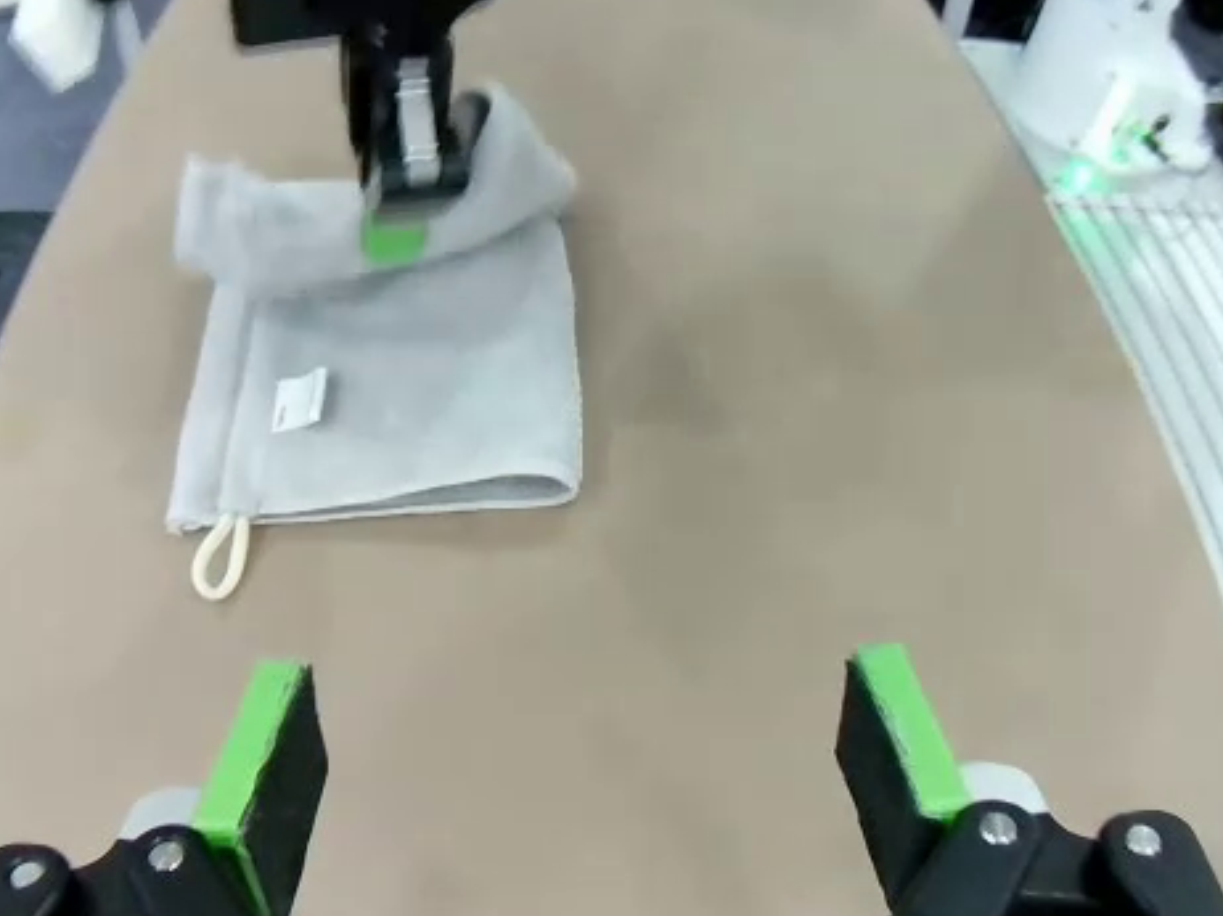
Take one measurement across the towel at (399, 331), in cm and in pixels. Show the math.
Real span ≈ 18.8 cm
Edge pixels: (194, 381), (570, 291)
Apparent span = √((570 - 194)² + (381 - 291)²) = 387 px
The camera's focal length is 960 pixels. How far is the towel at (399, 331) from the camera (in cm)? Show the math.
Depth = focal length · real span / apparent span = 960 · 18.8 / 387 = 46.6 cm
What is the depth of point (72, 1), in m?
0.23
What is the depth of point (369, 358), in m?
0.44
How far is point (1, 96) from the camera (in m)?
2.20
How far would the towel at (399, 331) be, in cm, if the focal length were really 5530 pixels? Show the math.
Depth = focal length · real span / apparent span = 5530 · 18.8 / 387 = 268.6 cm
